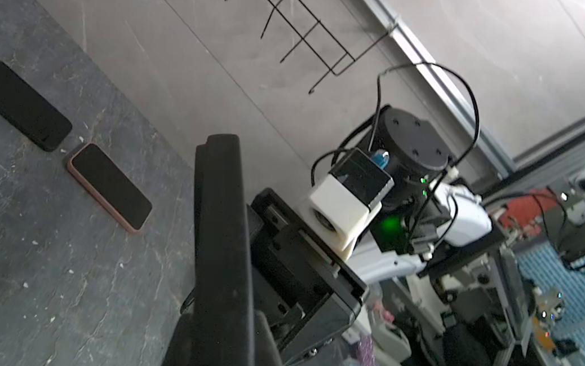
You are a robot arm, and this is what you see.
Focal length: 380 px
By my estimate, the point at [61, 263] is 452 millimeters from the camera.
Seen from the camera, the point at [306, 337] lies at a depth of 272 millimeters.
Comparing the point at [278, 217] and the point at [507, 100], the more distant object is the point at [507, 100].
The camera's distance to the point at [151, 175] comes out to 681 millimeters.
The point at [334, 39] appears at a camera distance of 717 millimeters.
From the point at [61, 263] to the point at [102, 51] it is 486 millimeters.
